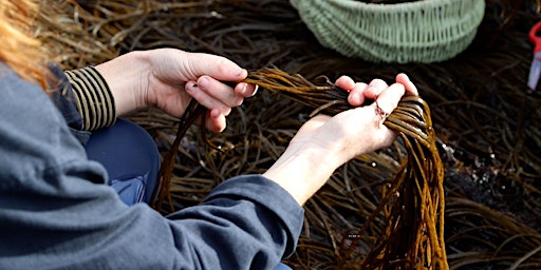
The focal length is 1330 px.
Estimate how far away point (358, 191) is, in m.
1.992
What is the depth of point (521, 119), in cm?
215.0
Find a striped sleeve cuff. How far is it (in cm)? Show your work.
Pixel: (92, 98)
Endpoints: (80, 69), (104, 127)
Span in the image = sqrt((104 - 80)**2 + (127 - 69)**2) = 63 px
Real span ~ 7.5 cm
Depth = focal length * real span / span in the image = 1330 * 7.5 / 63 = 158.3 cm
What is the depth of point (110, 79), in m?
1.625
